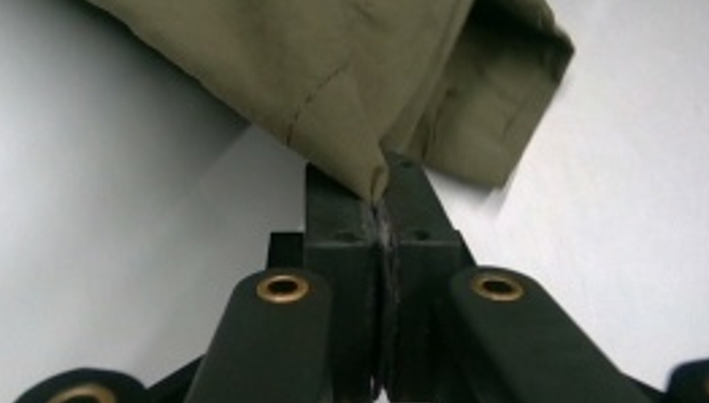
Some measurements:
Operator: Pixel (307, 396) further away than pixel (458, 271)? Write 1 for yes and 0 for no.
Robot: 0
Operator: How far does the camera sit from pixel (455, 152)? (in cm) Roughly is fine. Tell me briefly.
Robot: Estimated at 15 cm.
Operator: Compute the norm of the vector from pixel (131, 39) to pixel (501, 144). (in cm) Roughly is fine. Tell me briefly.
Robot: Looks like 10 cm.
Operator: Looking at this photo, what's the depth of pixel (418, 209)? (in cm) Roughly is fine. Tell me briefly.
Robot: It's about 9 cm away.
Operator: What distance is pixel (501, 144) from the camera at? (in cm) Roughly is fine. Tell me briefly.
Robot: Estimated at 16 cm.
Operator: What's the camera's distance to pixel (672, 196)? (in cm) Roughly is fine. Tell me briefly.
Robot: I'd estimate 17 cm.
